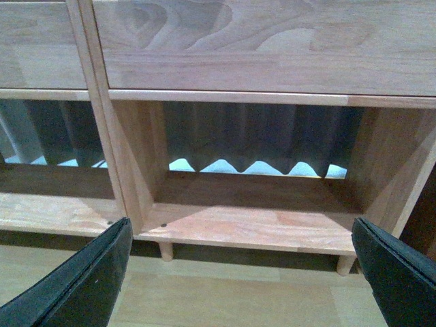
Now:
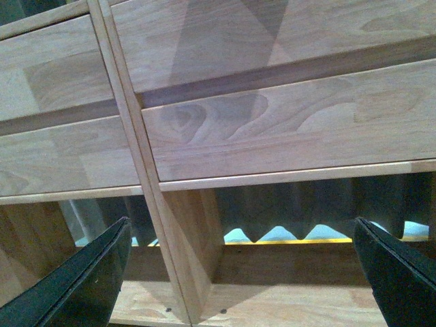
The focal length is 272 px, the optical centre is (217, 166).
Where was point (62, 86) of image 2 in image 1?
out of view
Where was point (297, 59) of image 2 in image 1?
out of view
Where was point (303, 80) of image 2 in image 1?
out of view
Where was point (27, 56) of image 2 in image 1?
out of view
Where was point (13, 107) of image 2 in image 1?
out of view
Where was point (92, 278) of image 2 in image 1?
on the gripper
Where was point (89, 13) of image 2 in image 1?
out of view
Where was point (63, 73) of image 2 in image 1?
out of view
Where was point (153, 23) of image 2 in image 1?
out of view
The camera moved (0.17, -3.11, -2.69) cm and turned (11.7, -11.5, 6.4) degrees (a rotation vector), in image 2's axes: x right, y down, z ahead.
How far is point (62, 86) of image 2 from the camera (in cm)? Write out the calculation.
Match in image 1: out of view, so can't triangulate
Estimated depth ≈ 45.5 cm
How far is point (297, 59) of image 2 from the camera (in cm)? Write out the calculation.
Match in image 1: out of view, so can't triangulate
Estimated depth ≈ 35.9 cm
